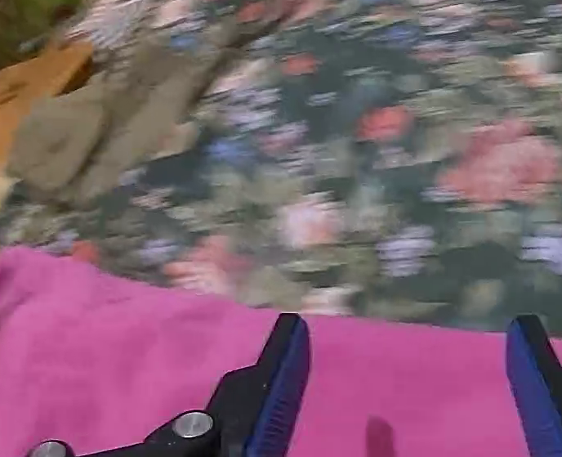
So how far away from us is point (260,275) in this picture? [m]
Close to 0.272 meters.
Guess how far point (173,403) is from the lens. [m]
0.221 meters.
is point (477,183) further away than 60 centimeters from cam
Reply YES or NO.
NO.
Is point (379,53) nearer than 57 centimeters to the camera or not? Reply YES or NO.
YES.
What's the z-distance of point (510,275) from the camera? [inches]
8.1 inches or so.
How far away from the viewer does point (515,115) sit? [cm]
I'd say 24.8 centimeters.
